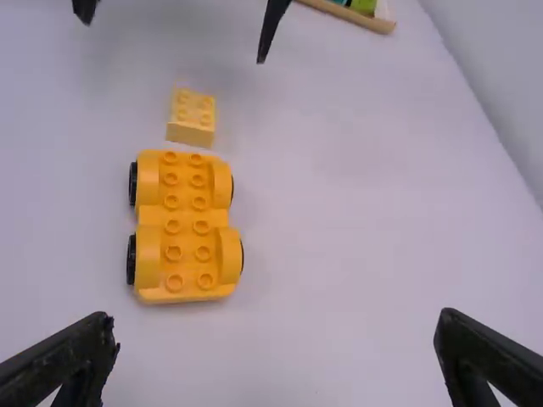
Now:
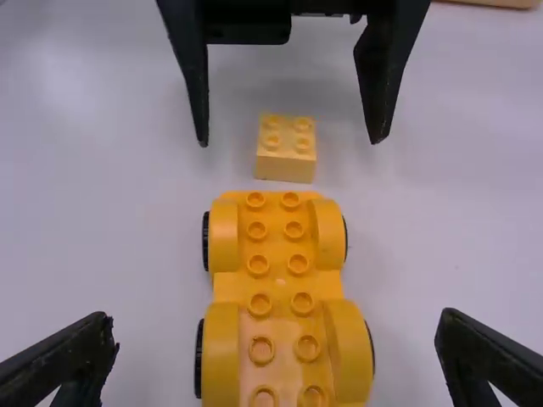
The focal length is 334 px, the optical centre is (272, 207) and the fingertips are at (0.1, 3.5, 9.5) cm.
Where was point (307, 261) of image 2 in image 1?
[206, 202]
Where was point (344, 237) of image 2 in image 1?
[231, 189]
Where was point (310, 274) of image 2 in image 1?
[207, 210]
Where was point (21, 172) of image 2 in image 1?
out of view
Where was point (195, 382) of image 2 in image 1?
[129, 273]
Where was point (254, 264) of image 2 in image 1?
[169, 201]
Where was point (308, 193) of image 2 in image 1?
[208, 156]
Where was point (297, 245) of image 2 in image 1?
[199, 191]
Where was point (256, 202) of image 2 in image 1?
[171, 158]
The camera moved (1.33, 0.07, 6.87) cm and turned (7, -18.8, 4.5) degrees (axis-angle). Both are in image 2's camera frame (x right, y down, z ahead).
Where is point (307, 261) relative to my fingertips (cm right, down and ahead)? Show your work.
In image 1: (206, 202)
Lens distortion: small
Without the rotation = (206, 202) rotated by (-7, 18.8, -4.5) degrees = (318, 244)
Parallax in y = 244 − 261 = -17 px
Pixels from centre = 244 − 207 = 37 px
Depth = (focal length × move down − pixels from centre × move ahead) / parallax = (334 × 0.07 − 37 × 6.87) / (-17) = (23.38 − 254.19) / (-17) = -230.81 / (-17) = 13.6 cm
Right of the camera = (x − centre x) × depth / focal length = (307 − 272) × 13.6 / 334 = 1.4 cm
Down from the camera = (y − centre y) × depth / focal length = (261 − 207) × 13.6 / 334 = 2.2 cm
Offset = (right, down, depth) − fingertips = (1.4, 2.2, 13.6) − (0.1, 3.5, 9.5) = (1.3, -1.3, 4.1) cm
Would the fingertips close on that exact spot? no
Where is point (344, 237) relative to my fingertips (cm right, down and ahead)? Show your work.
In image 1: (231, 189)
Lens distortion: small
Without the rotation = (231, 189) rotated by (-7, 18.8, -4.5) degrees = (342, 229)
Parallax in y = 229 − 237 = -8 px, too small to triangulate
Depth ≈ 13.7 cm
Right of the camera = (x − centre x) × depth / focal length = (344 − 272) × 13.7 / 334 = 3.0 cm
Down from the camera = (y − centre y) × depth / focal length = (237 − 207) × 13.7 / 334 = 1.2 cm
Offset = (right, down, depth) − fingertips = (3.0, 1.2, 13.7) − (0.1, 3.5, 9.5) = (2.9, -2.3, 4.2) cm
Would the fingertips close on that exact spot? no
